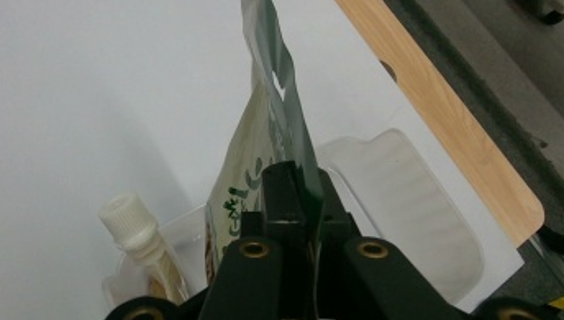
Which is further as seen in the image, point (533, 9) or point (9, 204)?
point (533, 9)

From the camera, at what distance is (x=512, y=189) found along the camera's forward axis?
1.428 feet

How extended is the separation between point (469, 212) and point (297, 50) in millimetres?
253

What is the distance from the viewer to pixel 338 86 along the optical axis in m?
0.398

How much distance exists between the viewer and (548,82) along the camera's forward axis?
1.430 m

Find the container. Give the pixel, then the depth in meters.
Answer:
[413, 219], 0.310 meters

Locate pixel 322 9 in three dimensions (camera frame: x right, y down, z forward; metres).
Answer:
(0.047, -0.181, 0.434)

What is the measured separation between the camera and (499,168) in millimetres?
442

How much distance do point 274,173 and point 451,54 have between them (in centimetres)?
145.4

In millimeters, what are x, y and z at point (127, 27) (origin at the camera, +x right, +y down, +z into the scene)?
(-158, -136, 356)

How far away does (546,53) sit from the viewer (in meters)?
1.489

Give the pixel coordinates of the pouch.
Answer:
(274, 77)

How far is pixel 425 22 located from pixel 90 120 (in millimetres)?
1381

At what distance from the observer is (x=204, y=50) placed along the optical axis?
1.216 ft

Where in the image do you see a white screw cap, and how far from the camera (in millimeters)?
[128, 219], 136 millimeters

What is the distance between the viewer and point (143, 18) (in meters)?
0.365

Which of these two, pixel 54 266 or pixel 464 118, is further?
pixel 464 118

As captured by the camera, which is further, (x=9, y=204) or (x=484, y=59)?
(x=484, y=59)

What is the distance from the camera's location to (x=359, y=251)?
2.82 inches

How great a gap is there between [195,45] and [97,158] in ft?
0.506
